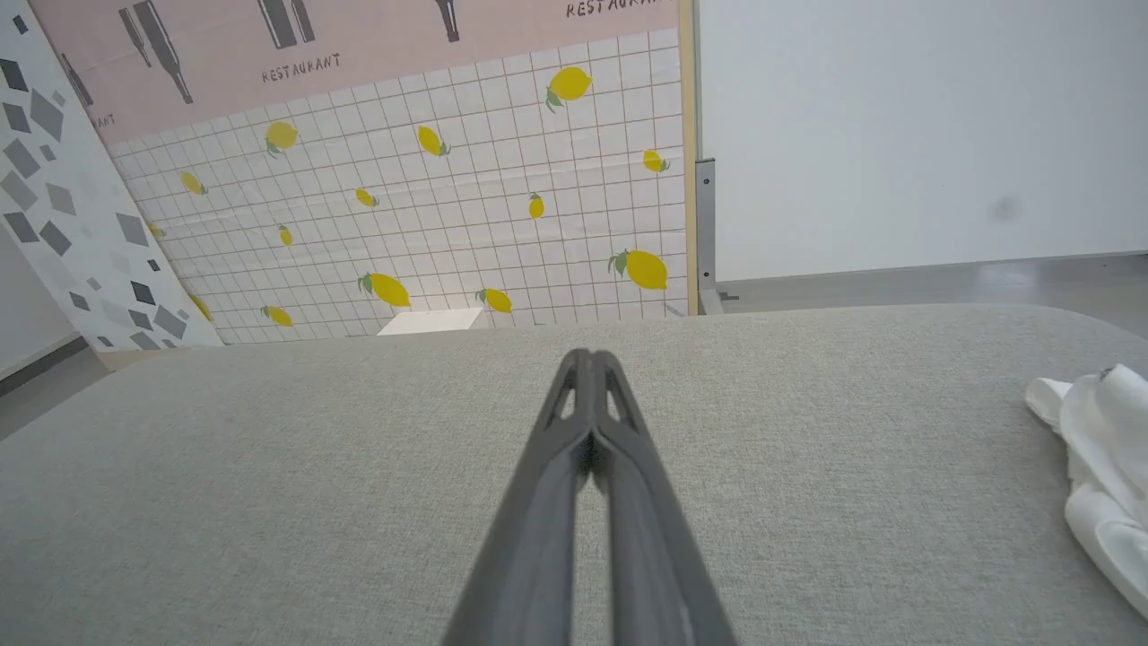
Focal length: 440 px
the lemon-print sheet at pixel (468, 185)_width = 484 mm
